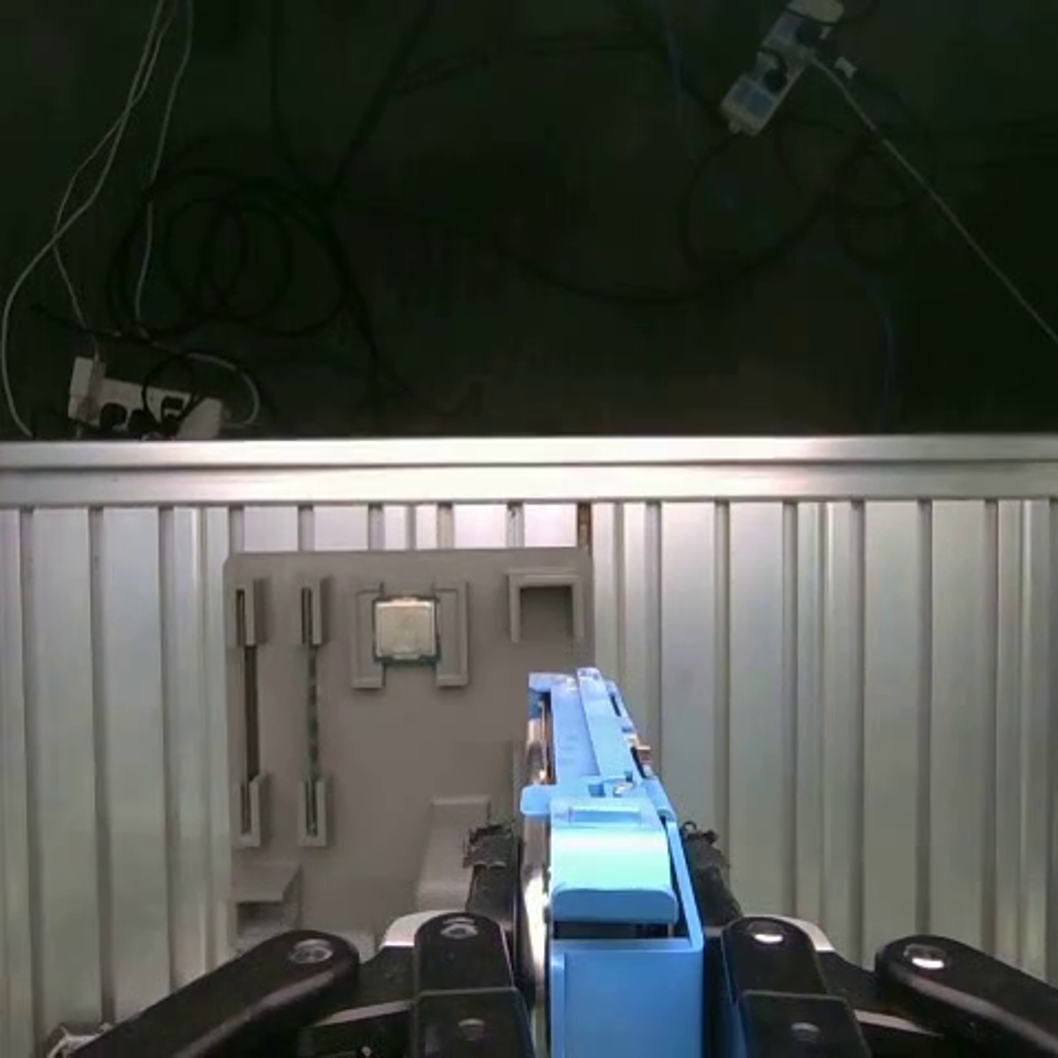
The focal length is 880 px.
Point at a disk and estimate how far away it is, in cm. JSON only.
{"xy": [580, 761], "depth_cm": 16.2}
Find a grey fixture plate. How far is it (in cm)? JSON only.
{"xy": [408, 706], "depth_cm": 48.9}
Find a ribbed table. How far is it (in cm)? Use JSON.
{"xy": [926, 728], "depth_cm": 50.9}
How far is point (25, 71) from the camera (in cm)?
130.2
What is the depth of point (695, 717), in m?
0.505
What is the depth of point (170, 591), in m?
0.496
